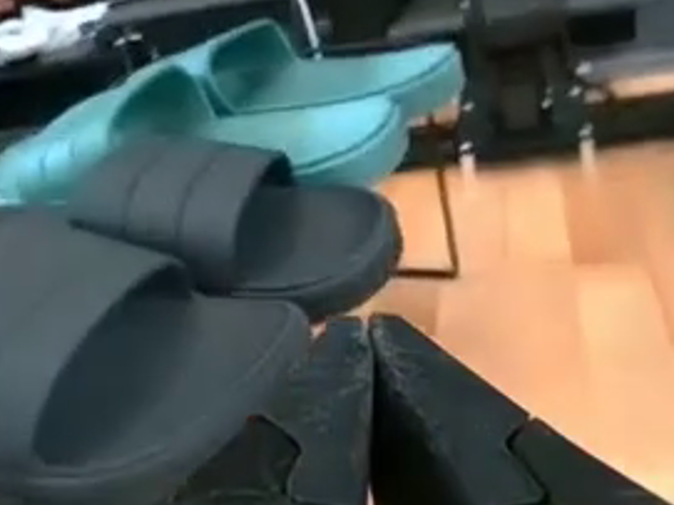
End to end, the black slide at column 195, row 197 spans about 12.2 cm.
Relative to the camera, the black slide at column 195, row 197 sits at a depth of 30.1 cm.
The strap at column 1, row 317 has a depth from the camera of 24.3 cm.
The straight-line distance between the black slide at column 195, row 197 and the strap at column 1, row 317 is 8.6 cm.
